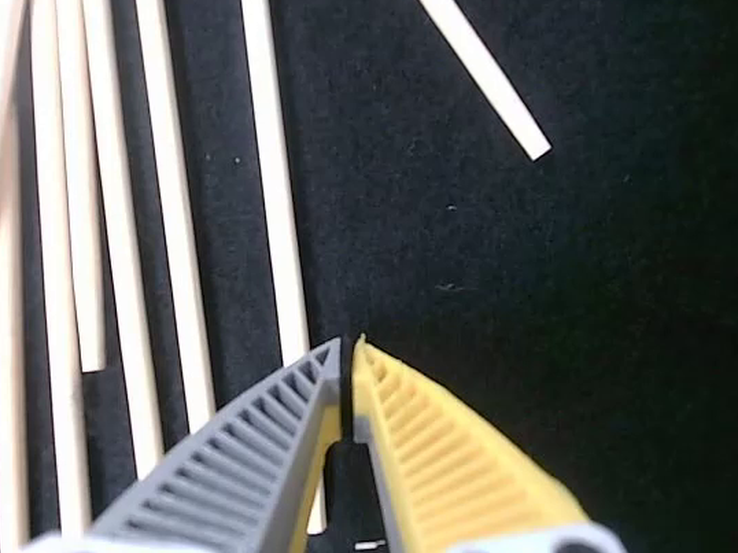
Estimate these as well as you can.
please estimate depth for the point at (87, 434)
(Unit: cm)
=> about 14.9 centimetres
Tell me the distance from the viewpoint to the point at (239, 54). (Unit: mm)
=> about 146 millimetres
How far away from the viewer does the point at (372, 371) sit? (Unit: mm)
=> about 117 millimetres
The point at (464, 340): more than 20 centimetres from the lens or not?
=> no
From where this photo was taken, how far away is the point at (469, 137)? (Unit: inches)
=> about 5.5 inches
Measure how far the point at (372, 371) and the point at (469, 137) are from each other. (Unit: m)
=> about 0.059 metres
